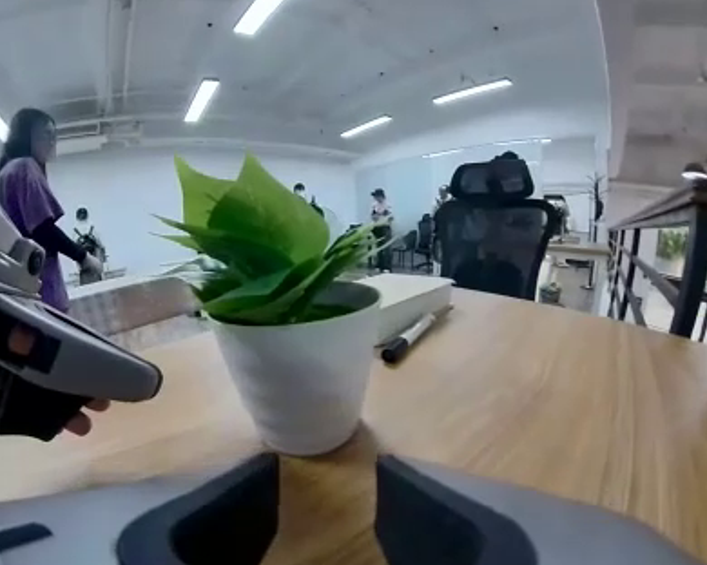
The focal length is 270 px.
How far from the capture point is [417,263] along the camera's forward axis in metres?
5.776

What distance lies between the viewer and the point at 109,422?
6.56 inches

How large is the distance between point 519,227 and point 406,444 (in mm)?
1178

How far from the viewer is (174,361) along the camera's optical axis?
289 mm

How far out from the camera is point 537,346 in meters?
0.294

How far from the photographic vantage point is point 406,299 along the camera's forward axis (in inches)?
13.69

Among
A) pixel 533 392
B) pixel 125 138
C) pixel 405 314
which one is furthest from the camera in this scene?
pixel 125 138

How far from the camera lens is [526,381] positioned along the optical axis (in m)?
0.226

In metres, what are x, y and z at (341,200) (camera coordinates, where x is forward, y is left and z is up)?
(6.540, 0.267, 1.995)

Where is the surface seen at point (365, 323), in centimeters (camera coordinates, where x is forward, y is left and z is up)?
(14.7, -0.7, -2.2)

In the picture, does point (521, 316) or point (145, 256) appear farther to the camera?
point (145, 256)

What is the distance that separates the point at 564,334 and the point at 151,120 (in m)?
5.599

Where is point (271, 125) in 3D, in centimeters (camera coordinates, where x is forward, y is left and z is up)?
(504.1, 158.0, 318.2)

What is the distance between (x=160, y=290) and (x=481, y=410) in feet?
5.031

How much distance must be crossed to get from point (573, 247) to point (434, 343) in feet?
6.501

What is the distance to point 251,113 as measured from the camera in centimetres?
477.4

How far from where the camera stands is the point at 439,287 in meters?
0.420

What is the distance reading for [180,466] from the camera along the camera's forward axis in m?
0.134

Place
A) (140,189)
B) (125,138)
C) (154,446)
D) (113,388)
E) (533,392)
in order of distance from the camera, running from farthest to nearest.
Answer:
(140,189), (125,138), (533,392), (154,446), (113,388)

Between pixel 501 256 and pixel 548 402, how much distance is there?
3.473ft

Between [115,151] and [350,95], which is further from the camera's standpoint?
[350,95]

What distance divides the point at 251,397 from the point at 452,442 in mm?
136

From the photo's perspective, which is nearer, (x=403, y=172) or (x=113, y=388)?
(x=113, y=388)
